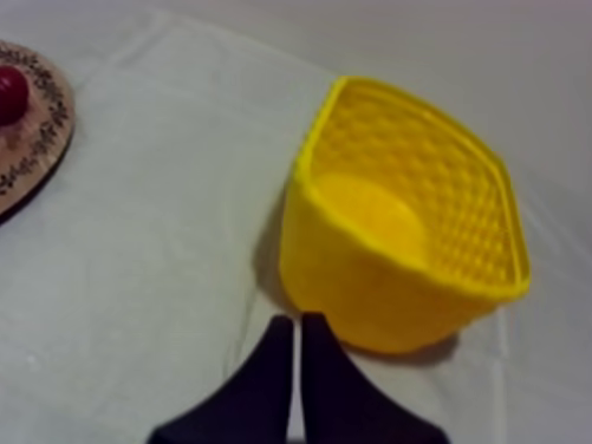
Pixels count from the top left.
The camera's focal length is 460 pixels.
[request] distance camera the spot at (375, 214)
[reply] 43.6 centimetres
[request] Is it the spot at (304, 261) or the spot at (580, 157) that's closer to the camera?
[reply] The spot at (304, 261)
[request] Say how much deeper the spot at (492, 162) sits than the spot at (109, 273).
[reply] 8.9 centimetres
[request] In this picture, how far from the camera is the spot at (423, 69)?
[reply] 62.2 centimetres
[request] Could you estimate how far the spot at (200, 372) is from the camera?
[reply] 27.6 centimetres
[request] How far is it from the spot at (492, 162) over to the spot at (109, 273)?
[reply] 33.6 centimetres
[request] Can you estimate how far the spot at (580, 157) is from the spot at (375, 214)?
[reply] 44.9 centimetres
